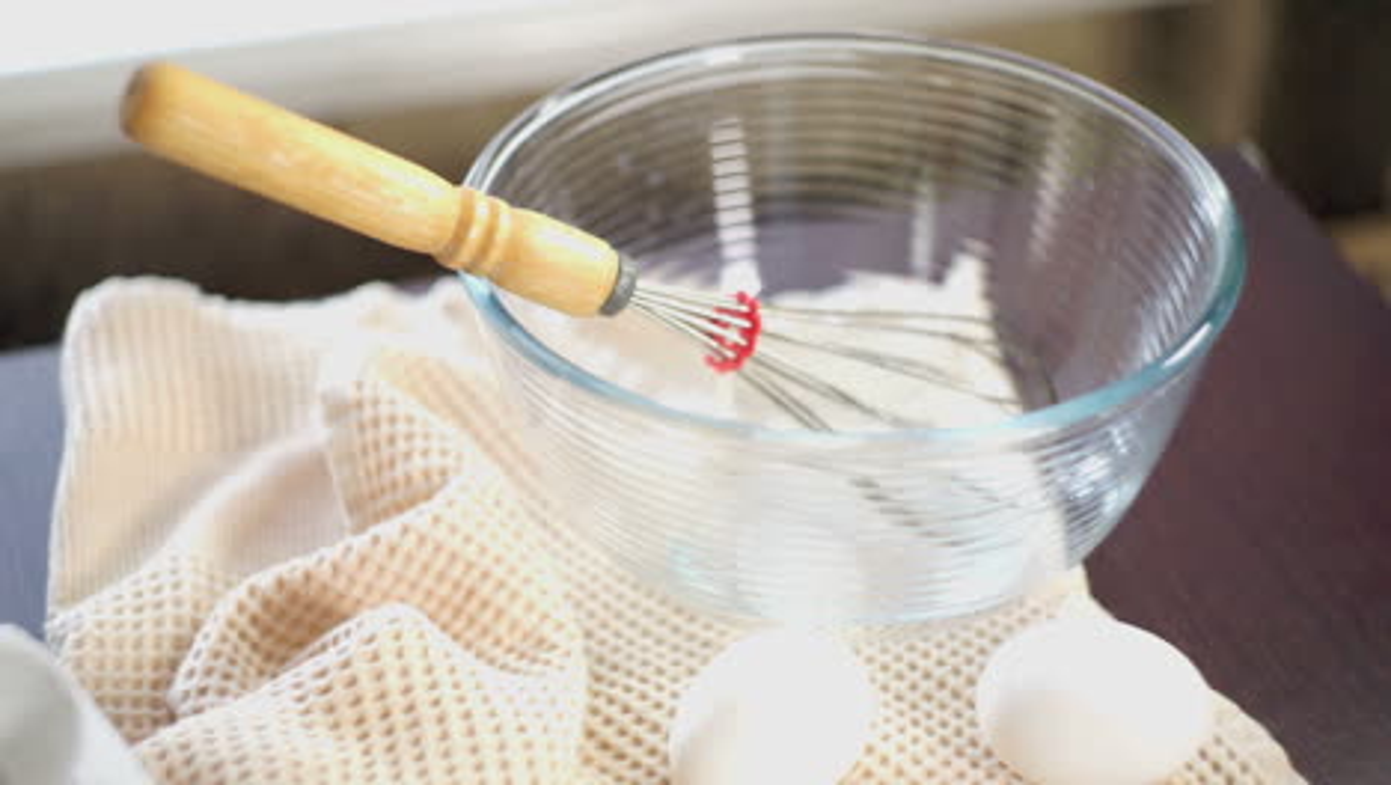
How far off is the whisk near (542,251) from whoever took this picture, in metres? approximately 0.651 metres
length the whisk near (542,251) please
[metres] approximately 0.234 metres
